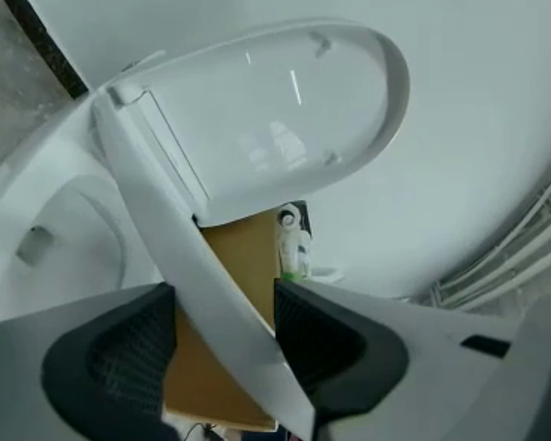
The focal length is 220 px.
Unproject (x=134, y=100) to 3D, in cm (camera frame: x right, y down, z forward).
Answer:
(-22.8, -19.3, 28.7)

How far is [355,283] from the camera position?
244.9 centimetres

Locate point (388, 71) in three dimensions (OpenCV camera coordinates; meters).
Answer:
(0.240, -0.282, 0.381)

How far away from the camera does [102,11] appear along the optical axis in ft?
1.05

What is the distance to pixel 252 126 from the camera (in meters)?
0.42

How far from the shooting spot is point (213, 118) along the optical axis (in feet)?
1.25

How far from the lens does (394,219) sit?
133.4cm

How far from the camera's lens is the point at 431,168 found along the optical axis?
0.97 m

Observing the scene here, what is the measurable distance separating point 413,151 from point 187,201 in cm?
90.3

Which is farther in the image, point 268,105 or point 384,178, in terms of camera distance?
point 384,178

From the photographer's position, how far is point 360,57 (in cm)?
35.1

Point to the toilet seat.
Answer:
(148, 183)

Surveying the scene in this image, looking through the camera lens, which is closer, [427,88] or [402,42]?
[402,42]

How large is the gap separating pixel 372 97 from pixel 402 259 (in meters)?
1.85

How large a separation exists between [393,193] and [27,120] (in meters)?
1.51

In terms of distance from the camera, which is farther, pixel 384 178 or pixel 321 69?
pixel 384 178

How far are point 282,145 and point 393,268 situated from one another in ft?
6.77

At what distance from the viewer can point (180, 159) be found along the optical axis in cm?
42.0
